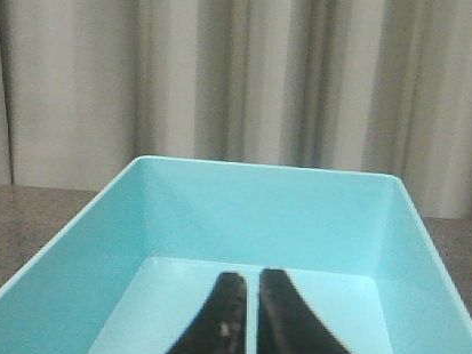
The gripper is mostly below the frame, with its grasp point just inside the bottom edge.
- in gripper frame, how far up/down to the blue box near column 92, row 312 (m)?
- It's 0.159 metres down.
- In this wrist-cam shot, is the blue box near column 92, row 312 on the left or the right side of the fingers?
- Left, as far as I can tell.
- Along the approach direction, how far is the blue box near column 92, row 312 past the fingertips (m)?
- The blue box near column 92, row 312 is 0.248 metres ahead.
